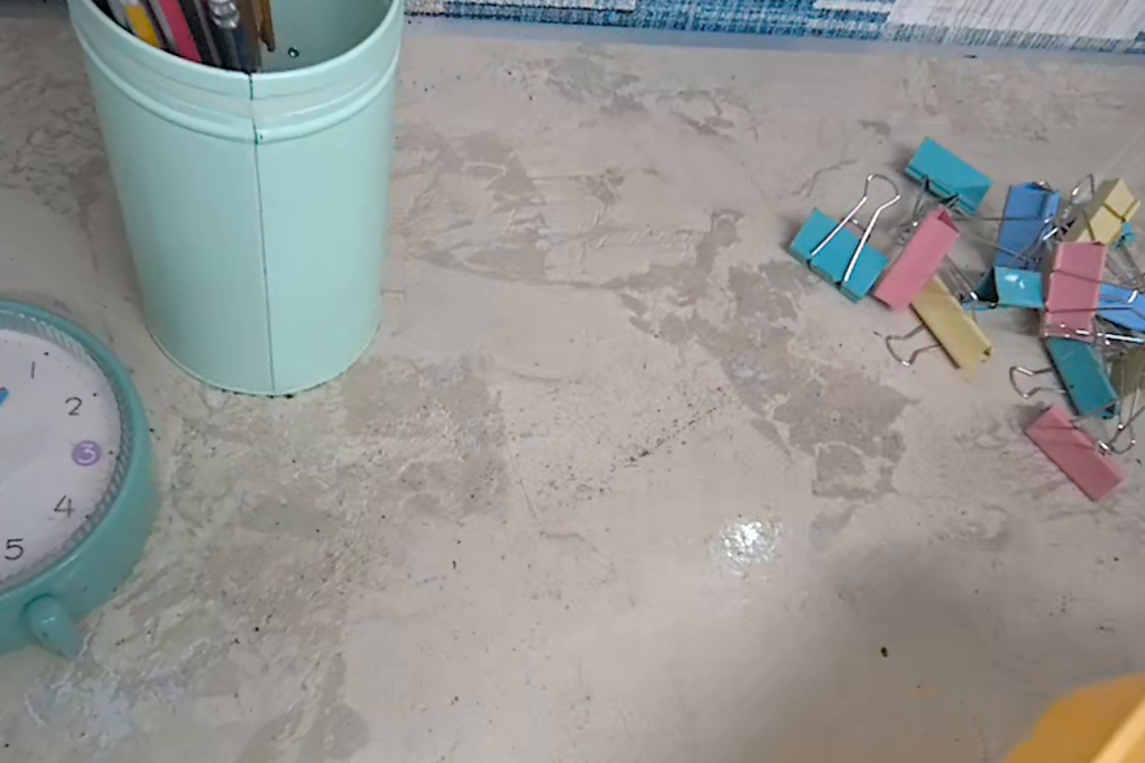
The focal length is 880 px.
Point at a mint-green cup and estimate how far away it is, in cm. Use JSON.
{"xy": [245, 161], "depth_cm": 27.9}
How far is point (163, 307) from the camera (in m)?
0.350
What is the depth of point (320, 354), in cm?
37.1
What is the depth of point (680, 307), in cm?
46.5
